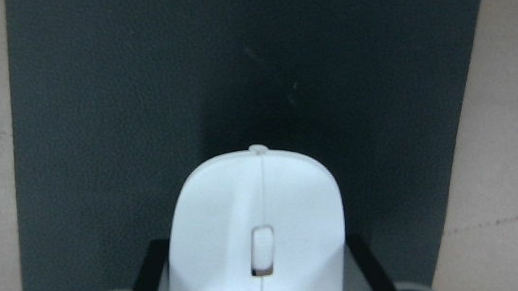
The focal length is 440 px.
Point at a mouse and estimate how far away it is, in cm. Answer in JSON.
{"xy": [256, 261], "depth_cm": 13.6}
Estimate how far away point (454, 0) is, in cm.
15.4
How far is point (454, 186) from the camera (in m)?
0.170
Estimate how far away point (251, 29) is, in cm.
15.4
